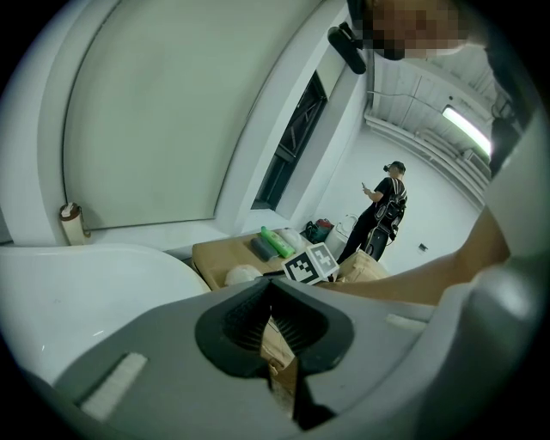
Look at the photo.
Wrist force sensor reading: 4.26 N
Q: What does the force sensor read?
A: The wrist force sensor reads 4.26 N.
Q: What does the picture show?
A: A fisheye view over a grey gripper shows a white-walled room with a cluttered surface, a black-and-white patterned cube and people nearby.
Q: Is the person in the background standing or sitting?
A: The person in the background is standing.
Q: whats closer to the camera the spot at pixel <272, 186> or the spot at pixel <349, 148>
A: The spot at pixel <272, 186>
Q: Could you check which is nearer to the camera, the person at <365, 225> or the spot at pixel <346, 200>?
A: The person at <365, 225>
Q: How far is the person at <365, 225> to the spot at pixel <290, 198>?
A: 106 cm
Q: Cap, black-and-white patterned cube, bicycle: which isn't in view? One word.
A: Bicycle
